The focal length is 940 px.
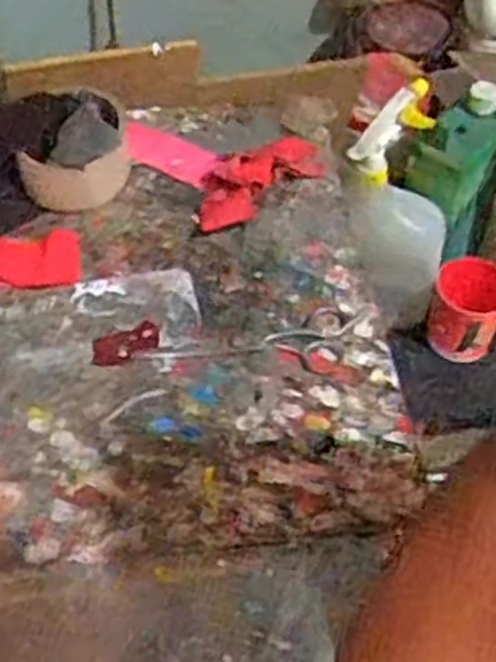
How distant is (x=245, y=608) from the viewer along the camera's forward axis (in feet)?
1.77

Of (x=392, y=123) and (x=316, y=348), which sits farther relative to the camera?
(x=392, y=123)

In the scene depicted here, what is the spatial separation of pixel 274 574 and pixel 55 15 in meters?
0.75

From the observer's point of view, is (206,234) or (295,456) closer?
(295,456)

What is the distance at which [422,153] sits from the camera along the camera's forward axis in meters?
0.84

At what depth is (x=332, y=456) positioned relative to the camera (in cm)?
58.9

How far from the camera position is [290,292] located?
66.0 cm

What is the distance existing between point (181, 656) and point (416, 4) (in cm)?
71.5

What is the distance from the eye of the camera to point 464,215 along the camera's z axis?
880mm

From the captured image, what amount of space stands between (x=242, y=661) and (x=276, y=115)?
43.1 cm

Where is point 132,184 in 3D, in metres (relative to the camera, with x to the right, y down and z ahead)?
(-0.091, -0.115, 0.729)

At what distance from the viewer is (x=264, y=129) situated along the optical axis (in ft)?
2.49

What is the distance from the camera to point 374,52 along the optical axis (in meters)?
0.97

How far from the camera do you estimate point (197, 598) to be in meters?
0.54

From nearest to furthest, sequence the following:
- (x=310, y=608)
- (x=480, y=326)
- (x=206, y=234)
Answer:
1. (x=310, y=608)
2. (x=206, y=234)
3. (x=480, y=326)

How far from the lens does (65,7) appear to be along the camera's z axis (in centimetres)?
104.1

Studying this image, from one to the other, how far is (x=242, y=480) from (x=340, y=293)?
0.15m

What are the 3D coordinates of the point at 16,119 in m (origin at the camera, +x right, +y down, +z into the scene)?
(-0.180, -0.165, 0.717)

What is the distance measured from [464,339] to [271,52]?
1.546 ft

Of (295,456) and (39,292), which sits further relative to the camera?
(39,292)

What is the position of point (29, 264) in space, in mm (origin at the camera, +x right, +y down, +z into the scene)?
(-160, -48, 676)

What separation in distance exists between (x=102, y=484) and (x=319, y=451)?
0.14 m

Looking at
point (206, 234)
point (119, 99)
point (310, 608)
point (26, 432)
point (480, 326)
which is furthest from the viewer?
point (480, 326)
